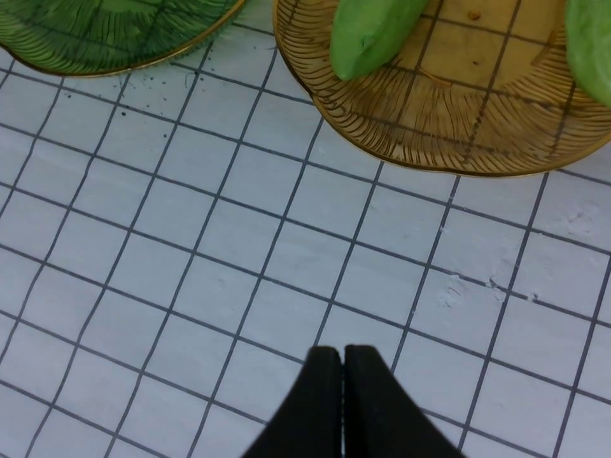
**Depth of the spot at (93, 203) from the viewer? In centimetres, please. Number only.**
40.4

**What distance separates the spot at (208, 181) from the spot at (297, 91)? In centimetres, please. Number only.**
8.7

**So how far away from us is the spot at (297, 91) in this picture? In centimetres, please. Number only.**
39.8

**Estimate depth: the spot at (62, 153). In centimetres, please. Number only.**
41.8

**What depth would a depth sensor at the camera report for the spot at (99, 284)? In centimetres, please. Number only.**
38.7

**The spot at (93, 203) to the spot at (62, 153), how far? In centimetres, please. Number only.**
4.7

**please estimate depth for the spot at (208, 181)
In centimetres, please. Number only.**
39.3

